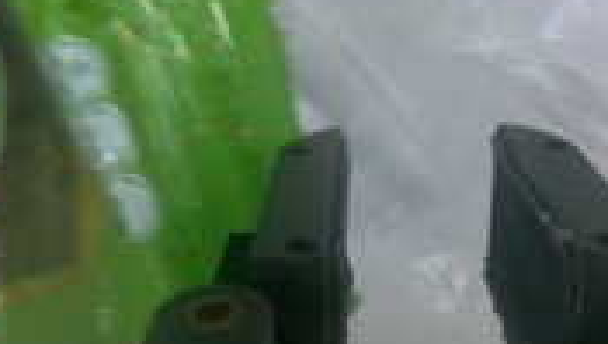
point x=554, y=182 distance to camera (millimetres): 88
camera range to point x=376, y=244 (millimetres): 185
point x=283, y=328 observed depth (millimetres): 74
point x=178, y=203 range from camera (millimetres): 94
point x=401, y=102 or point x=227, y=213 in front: point x=227, y=213
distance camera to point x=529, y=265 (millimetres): 87
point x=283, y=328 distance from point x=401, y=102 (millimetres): 120
